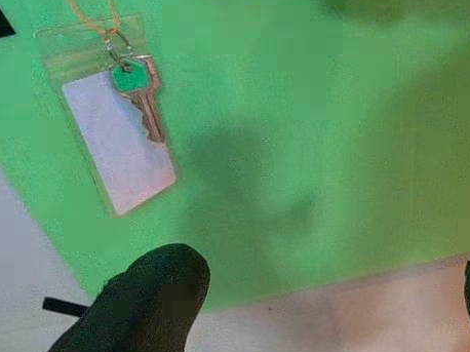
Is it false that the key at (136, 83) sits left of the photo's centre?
no
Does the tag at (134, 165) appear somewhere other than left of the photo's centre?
no
